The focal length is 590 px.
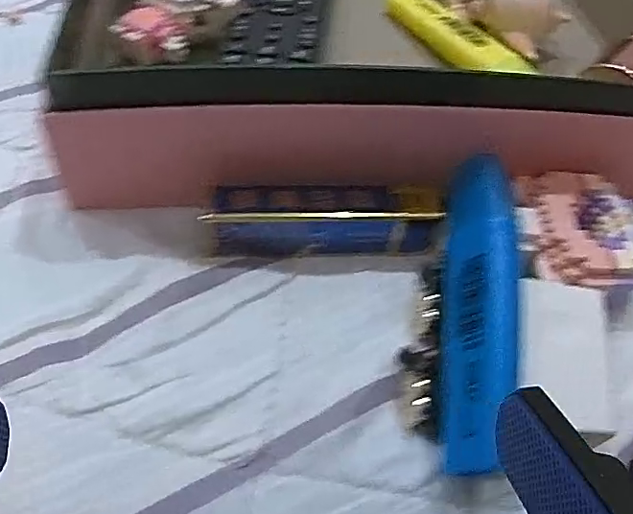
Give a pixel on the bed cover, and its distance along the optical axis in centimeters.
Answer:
(118, 360), 16.7 centimeters

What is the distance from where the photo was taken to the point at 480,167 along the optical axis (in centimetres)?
19.3

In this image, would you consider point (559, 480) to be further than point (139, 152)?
No

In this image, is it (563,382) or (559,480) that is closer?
(559,480)

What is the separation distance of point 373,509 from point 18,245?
0.467 feet

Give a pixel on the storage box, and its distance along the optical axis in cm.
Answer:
[396, 153], 19.6 cm

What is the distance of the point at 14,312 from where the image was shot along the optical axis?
0.17 m

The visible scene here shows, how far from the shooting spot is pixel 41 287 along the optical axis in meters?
0.18

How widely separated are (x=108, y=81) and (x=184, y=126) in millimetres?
28

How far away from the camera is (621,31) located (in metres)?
0.28

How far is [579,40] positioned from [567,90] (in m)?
0.15

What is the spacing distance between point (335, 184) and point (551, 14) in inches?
5.98

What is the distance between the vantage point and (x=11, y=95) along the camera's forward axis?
226 millimetres

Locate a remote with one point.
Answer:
(281, 14)

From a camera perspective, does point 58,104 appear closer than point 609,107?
Yes

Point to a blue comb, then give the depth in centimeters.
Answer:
(478, 302), 16.4 centimeters

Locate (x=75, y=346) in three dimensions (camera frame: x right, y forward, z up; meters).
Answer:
(-0.072, 0.167, -0.028)

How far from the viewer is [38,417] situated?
0.500ft

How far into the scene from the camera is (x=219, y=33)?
24.2 cm

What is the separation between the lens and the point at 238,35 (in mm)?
233

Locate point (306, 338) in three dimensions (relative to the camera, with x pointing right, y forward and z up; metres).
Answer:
(-0.003, 0.181, -0.025)
